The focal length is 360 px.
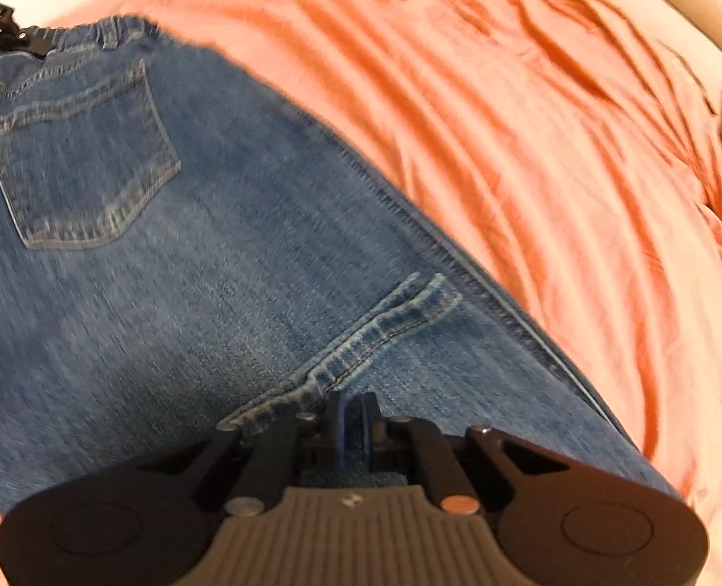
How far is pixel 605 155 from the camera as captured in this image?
34.6cm

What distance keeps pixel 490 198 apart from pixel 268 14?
0.325m

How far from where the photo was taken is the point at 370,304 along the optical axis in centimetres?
17.3

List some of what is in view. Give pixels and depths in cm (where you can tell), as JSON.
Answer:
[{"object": "pants", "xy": [221, 259]}, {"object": "orange bedsheet", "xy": [529, 146], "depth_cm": 29.4}]

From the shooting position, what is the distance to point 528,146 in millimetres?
292

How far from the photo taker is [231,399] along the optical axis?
0.138m

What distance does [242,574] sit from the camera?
0.121ft

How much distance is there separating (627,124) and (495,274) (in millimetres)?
478

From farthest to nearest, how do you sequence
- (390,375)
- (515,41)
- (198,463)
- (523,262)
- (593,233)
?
(515,41) > (593,233) > (523,262) > (390,375) > (198,463)

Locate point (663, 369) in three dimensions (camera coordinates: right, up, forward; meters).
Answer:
(0.234, -0.055, 0.204)

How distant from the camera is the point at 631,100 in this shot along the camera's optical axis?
426 mm

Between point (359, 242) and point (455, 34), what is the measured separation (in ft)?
1.476

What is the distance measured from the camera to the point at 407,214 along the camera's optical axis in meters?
0.206

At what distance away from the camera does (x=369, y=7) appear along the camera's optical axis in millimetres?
395

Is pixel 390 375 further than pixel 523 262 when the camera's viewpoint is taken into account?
No

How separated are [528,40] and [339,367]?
2.114ft

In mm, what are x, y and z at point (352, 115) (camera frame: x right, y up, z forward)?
(-6, 138, 259)

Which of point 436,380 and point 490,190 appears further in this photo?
point 490,190
